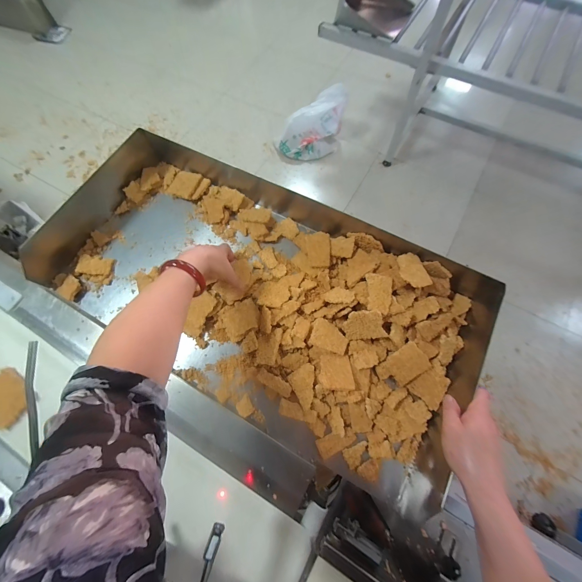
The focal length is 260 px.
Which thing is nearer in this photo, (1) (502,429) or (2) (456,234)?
(1) (502,429)

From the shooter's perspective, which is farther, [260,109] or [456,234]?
[260,109]

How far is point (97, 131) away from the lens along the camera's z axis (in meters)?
1.672

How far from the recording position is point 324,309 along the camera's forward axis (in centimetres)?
48.6

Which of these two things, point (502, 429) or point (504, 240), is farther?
point (504, 240)

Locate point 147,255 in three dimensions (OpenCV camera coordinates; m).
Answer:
(-0.326, -0.079, 0.585)

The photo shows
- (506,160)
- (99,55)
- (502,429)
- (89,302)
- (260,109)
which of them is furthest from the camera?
(99,55)

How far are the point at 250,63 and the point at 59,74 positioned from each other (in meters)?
1.377

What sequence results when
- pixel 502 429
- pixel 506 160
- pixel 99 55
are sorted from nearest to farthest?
pixel 502 429
pixel 506 160
pixel 99 55

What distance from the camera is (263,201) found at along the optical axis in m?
0.604

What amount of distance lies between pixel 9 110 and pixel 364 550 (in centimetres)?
292.7

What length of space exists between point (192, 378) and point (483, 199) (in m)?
1.791

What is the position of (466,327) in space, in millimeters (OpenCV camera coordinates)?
(327, 69, 482)

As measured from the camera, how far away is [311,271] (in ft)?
1.778

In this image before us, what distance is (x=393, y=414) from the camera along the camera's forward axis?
448 millimetres

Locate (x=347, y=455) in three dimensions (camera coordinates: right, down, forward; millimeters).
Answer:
(94, 275, 430)

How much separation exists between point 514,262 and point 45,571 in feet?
6.167

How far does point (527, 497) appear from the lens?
1008 mm

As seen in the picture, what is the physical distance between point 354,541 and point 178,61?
2.660 metres

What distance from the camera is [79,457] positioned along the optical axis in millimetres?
181

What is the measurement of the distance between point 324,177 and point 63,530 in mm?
1620

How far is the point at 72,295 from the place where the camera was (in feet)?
1.782

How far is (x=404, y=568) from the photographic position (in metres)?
0.382
